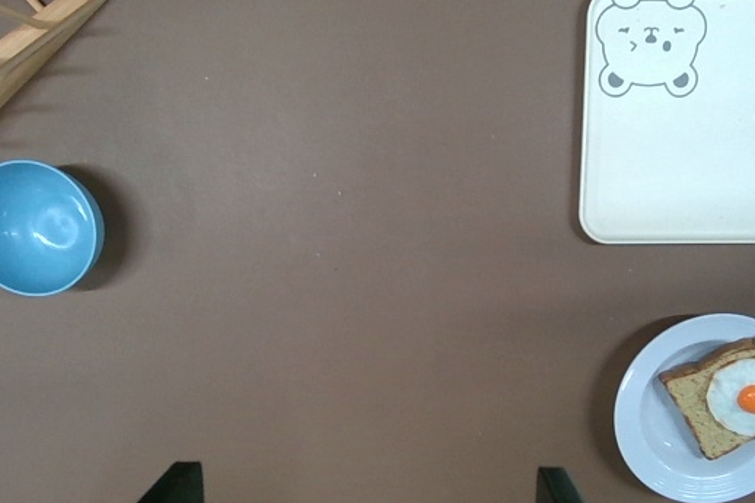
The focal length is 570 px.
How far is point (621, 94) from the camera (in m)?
0.591
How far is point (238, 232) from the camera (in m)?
0.609
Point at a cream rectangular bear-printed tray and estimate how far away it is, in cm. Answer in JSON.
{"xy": [728, 88], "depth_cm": 59.2}
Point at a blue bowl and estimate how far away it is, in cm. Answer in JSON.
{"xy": [31, 220], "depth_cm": 59.2}
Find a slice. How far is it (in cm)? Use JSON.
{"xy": [685, 381], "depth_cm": 59.0}
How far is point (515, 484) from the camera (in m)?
0.659
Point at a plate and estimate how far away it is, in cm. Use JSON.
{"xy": [659, 449], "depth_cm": 63.6}
